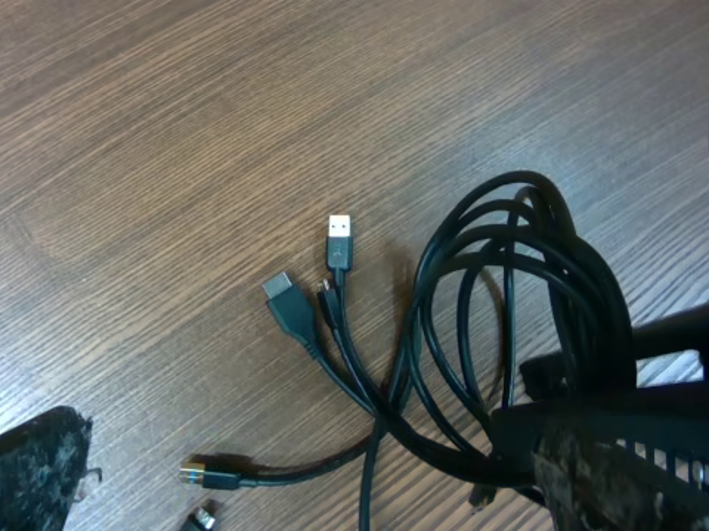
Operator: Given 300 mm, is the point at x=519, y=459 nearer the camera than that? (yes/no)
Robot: Yes.
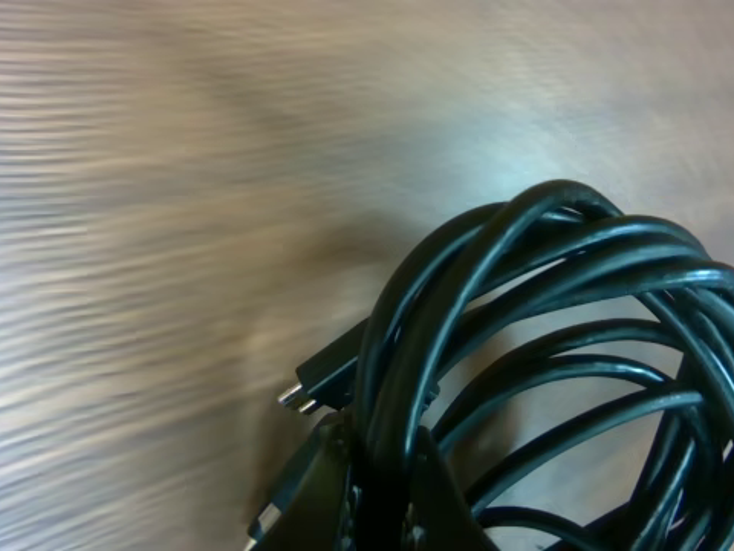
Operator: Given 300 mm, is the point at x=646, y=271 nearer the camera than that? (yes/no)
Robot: Yes.
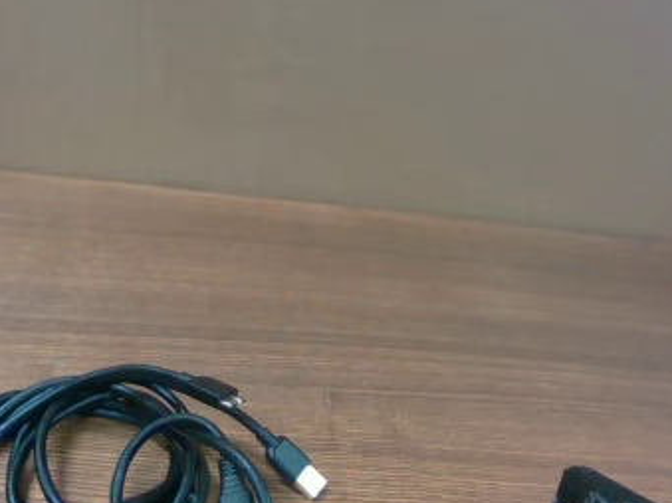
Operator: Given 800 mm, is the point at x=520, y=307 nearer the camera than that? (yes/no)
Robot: Yes.
